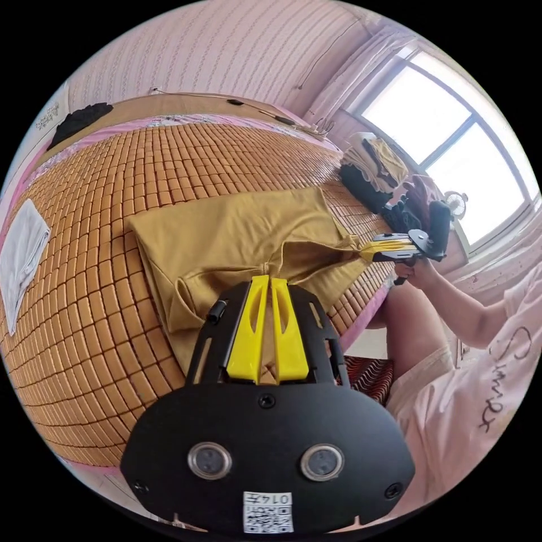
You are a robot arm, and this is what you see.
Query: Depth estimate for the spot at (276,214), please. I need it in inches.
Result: 12.6 inches
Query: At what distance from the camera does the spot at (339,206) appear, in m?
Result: 0.470 metres
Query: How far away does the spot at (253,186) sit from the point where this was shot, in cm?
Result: 33.9 centimetres
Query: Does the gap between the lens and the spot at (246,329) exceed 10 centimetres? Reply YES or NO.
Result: NO
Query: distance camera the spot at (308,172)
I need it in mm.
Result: 498 millimetres
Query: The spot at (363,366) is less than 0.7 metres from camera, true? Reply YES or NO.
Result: YES
